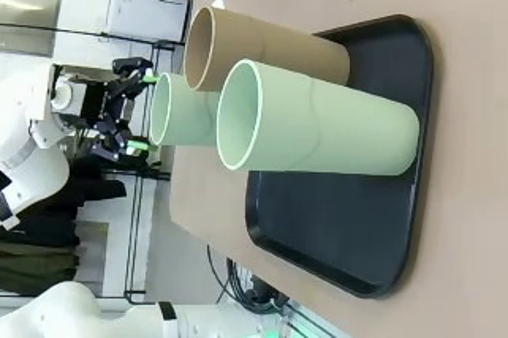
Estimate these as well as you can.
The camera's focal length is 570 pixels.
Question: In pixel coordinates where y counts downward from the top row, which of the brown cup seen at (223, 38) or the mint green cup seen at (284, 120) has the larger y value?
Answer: the mint green cup

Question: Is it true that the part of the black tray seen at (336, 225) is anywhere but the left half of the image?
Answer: yes

